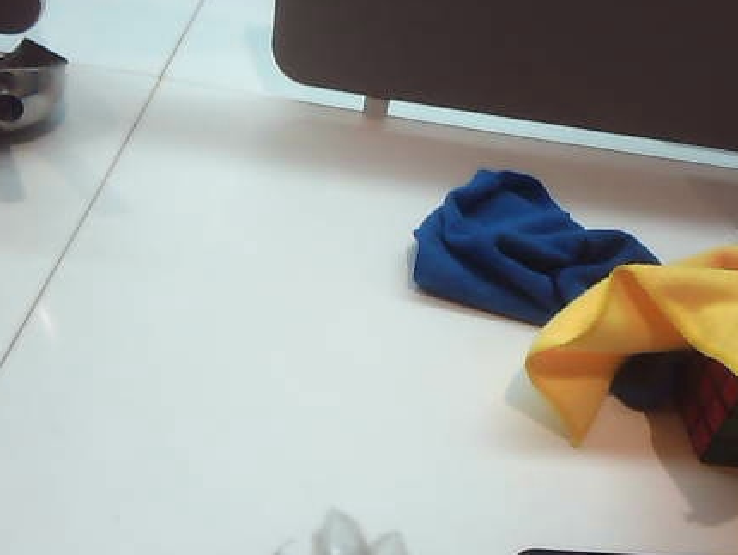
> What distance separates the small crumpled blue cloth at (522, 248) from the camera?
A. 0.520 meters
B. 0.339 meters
A.
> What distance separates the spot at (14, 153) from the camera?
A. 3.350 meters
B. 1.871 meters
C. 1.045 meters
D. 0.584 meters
D.
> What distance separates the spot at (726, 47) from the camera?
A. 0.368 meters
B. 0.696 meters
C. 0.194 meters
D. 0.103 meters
B.
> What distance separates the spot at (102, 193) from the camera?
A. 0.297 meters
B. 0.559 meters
B.
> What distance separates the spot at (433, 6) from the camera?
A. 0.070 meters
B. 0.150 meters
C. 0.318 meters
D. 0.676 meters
D.
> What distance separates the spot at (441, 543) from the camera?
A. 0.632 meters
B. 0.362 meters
B.
